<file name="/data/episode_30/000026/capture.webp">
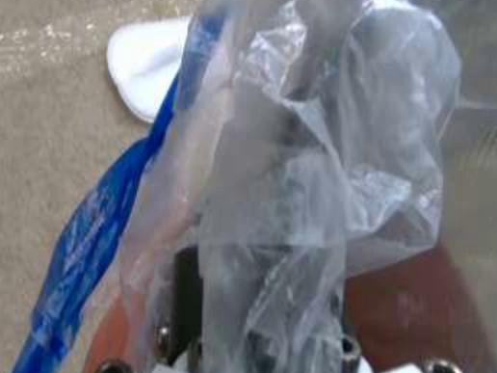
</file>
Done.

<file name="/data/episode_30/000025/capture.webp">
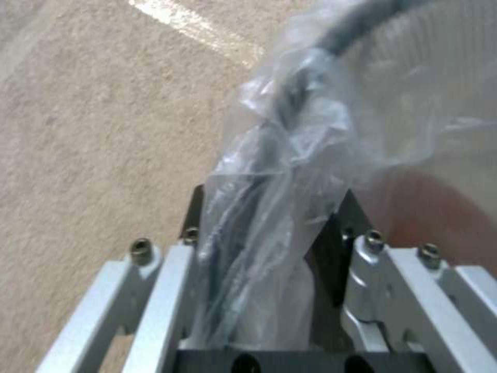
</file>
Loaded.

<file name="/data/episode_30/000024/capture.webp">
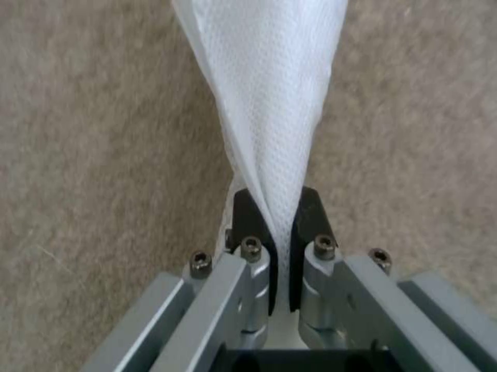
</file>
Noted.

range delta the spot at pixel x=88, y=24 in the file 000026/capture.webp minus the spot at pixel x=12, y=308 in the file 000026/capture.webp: 18.2 cm
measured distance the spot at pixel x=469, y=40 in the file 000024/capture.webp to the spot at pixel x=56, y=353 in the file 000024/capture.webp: 27.3 cm
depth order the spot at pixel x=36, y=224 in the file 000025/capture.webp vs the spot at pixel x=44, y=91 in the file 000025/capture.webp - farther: the spot at pixel x=44, y=91 in the file 000025/capture.webp
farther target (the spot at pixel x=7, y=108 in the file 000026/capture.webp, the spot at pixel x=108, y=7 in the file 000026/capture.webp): the spot at pixel x=108, y=7 in the file 000026/capture.webp
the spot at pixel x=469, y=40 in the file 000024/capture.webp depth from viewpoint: 15.9 cm
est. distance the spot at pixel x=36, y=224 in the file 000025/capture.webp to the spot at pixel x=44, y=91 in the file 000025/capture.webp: 17.1 cm
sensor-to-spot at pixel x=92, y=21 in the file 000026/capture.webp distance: 59.7 cm
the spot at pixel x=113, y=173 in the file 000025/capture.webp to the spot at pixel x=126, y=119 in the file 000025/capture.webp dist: 6.9 cm
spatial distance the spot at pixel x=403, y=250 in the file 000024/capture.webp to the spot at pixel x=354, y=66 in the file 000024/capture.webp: 8.5 cm
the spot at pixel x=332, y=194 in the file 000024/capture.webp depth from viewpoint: 14.3 cm
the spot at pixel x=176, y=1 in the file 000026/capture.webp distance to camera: 74.0 cm
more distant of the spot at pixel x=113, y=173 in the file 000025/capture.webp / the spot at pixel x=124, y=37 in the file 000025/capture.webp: the spot at pixel x=124, y=37 in the file 000025/capture.webp
